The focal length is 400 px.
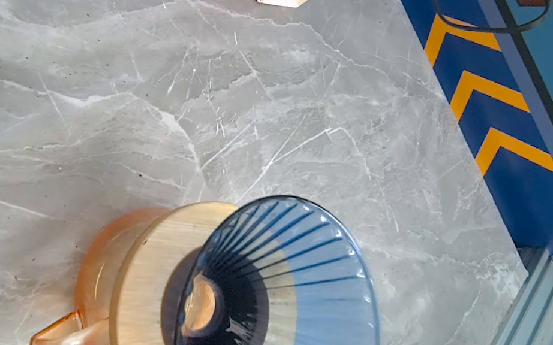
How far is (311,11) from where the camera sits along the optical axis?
1.419 ft

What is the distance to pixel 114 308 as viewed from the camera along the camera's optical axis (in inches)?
6.61

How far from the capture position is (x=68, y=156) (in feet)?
0.825

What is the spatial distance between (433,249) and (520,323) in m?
0.176

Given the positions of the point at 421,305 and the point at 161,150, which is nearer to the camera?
the point at 161,150

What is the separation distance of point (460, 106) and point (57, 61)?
557mm

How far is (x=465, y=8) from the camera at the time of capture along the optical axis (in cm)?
57.2

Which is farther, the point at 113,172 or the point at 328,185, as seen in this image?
the point at 328,185

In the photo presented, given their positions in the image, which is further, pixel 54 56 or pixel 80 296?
pixel 54 56

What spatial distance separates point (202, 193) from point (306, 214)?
15.6 cm

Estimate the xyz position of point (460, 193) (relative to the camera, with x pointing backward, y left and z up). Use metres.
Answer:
(-0.544, -0.216, -0.021)

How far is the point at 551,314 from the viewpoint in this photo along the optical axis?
2.047 feet

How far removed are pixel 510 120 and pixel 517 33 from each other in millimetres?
109

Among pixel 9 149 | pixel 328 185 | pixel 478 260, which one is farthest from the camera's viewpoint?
pixel 478 260

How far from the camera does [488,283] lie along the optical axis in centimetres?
54.3

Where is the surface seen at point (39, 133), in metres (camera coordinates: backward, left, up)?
(-0.242, 0.157, 0.024)

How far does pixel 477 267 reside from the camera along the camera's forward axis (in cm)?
53.3

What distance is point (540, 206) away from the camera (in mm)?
632

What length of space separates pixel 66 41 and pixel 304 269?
8.55 inches

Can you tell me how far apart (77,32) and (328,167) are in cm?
25.3

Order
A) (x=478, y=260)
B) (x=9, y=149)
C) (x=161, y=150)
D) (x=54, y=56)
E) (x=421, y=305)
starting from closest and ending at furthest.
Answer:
(x=9, y=149) < (x=54, y=56) < (x=161, y=150) < (x=421, y=305) < (x=478, y=260)

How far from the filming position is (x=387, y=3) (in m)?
0.522

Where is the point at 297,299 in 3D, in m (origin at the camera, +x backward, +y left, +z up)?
(-0.202, -0.008, -0.056)
